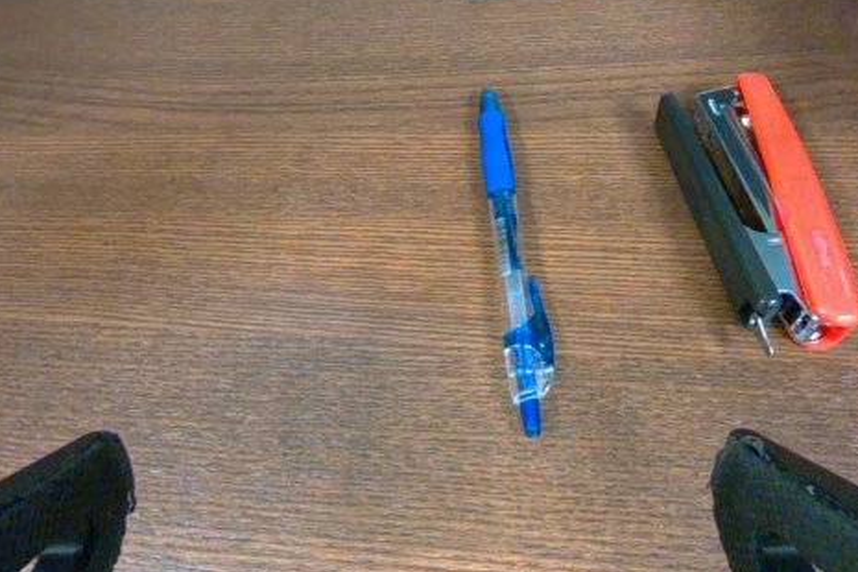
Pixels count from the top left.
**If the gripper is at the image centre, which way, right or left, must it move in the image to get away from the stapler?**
left

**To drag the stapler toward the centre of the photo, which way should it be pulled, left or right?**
left

